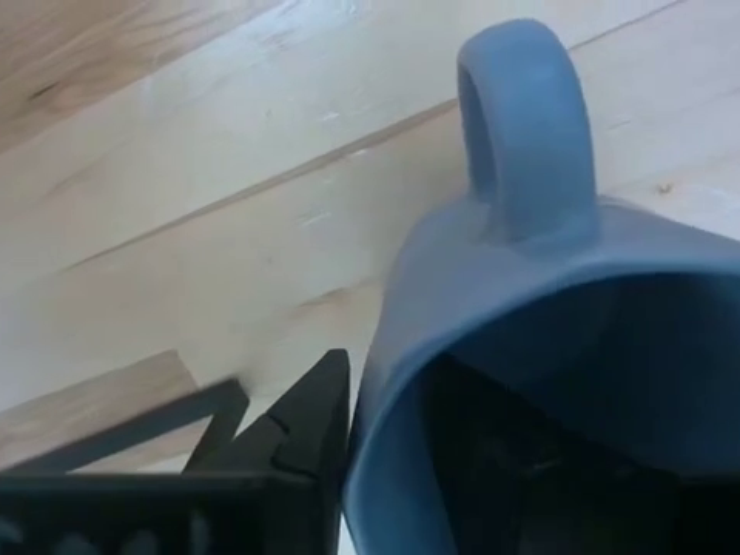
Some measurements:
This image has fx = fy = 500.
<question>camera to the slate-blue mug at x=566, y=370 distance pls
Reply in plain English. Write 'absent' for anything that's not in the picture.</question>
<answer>It's roughly 5.9 inches from the lens.</answer>
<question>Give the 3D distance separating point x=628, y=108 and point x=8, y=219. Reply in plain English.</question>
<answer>Around 7.9 inches, point to point.</answer>
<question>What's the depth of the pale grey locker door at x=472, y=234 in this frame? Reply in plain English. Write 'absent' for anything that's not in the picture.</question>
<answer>absent</answer>
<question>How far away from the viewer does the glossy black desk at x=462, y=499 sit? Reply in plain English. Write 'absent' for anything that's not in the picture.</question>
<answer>absent</answer>
